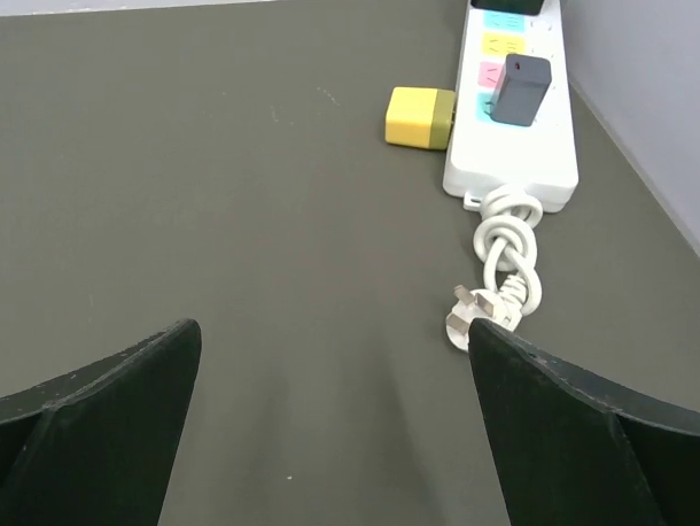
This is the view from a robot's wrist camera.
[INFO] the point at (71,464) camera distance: 3.1 inches
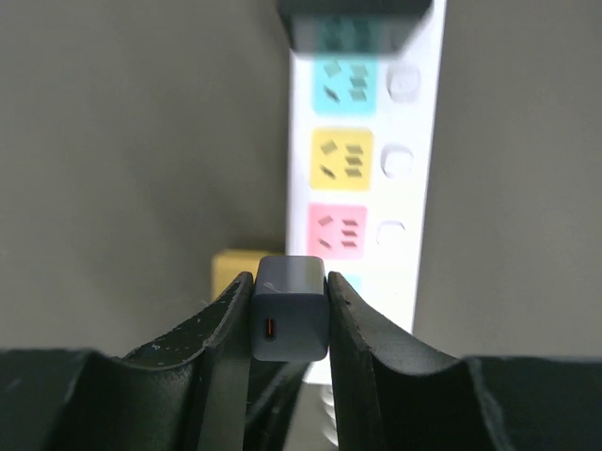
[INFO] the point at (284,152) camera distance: 9.3 inches
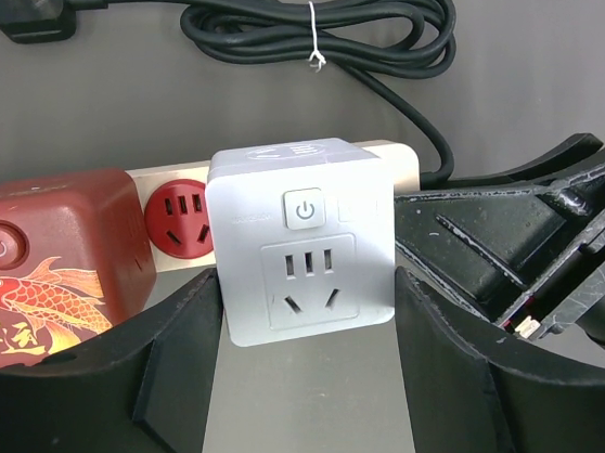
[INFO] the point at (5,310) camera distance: 5.4 inches
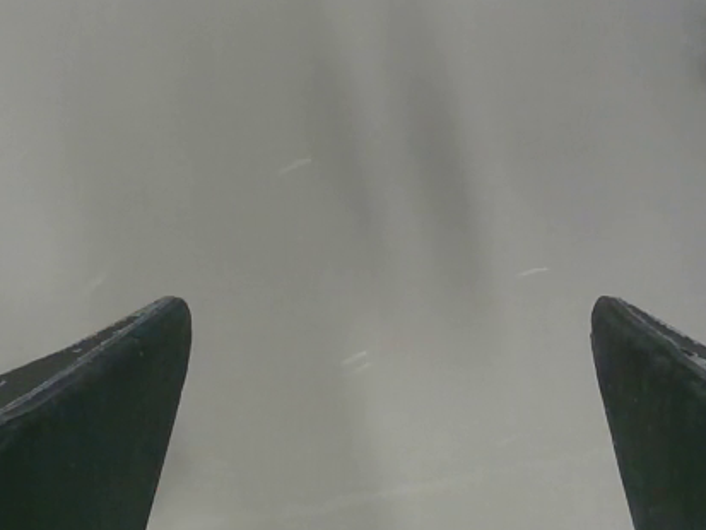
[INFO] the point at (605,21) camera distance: 10.4 inches
